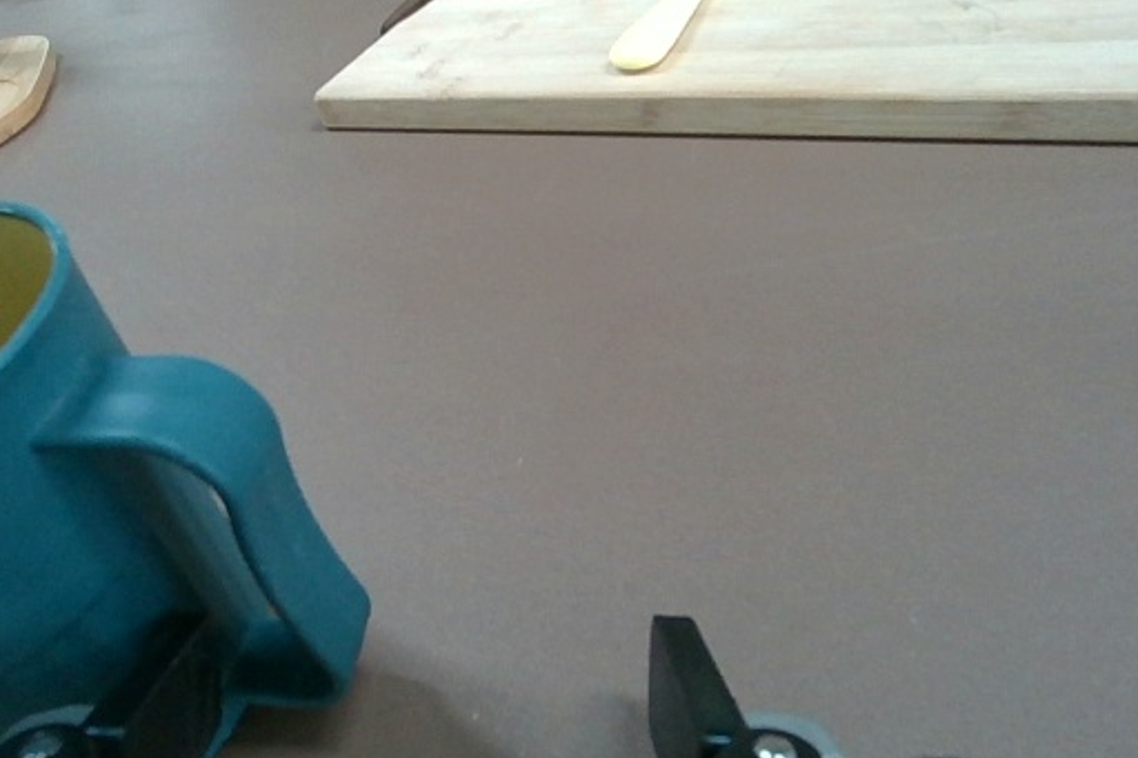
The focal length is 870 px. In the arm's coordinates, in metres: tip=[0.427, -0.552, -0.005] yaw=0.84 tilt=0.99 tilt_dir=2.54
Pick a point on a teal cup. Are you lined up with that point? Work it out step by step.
Teal cup: at (7, 494)
Going straight down, the gripper lands at: (442, 694)
Gap right in the picture ≈ -0.040 m
Gap up in the picture ≈ -0.011 m, ignoring height (the point only appears above the landing spot because of the viewpoint)
Picture right, in the arm's axes = (cos(yaw), sin(yaw)) = (cos(0.84), sin(0.84)) = (0.667, 0.745)
Picture up, in the arm's axes = (-sin(yaw), cos(yaw)) = (-0.745, 0.667)
Move = gap right * picture right + gap up * picture up = -0.040 * (0.667, 0.745) + (-0.011) * (-0.745, 0.667) = (-0.018, -0.037) m
New position = tip + move = (0.427, -0.552) + (-0.018, -0.037) = (0.409, -0.589) m
Distance to move = sqrt((-0.018)^2 + (-0.037)^2) = 0.041 m
Lined up (within 0.02 m)? 0.041 >= 0.02, so no
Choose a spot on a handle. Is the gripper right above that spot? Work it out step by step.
Handle: at (176, 407)
Going straight down, the gripper lands at: (442, 694)
Gap right in the picture ≈ -0.018 m
Gap up in the picture ≈ 0.000 m
Picture right, in the arm's axes = (cos(yaw), sin(yaw)) = (cos(0.84), sin(0.84)) = (0.667, 0.745)
Picture up, in the arm's axes = (-sin(yaw), cos(yaw)) = (-0.745, 0.667)
Move = gap right * picture right + gap up * picture up = -0.018 * (0.667, 0.745) + 0.000 * (-0.745, 0.667) = (-0.012, -0.013) m
New position = tip + move = (0.427, -0.552) + (-0.012, -0.013) = (0.415, -0.565) m
Distance to move = sqrt((-0.012)^2 + (-0.013)^2) = 0.018 m
Lined up (within 0.02 m)? 0.018 < 0.02, so yes
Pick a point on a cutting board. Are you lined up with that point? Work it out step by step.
Cutting board: at (1016, 5)
Going straight down, the gripper lands at: (442, 694)
Gap right in the picture ≈ 0.209 m
Gap up in the picture ≈ 0.228 m
Picture right, in the arm's axes = (cos(yaw), sin(yaw)) = (cos(0.84), sin(0.84)) = (0.667, 0.745)
Picture up, in the arm's axes = (-sin(yaw), cos(yaw)) = (-0.745, 0.667)
Move = gap right * picture right + gap up * picture up = 0.209 * (0.667, 0.745) + 0.228 * (-0.745, 0.667) = (-0.030, 0.308) m
New position = tip + move = (0.427, -0.552) + (-0.030, 0.308) = (0.397, -0.244) m
Distance to move = sqrt((-0.030)^2 + 0.308^2) = 0.309 m
Lined up (within 0.02 m)? 0.309 >= 0.02, so no
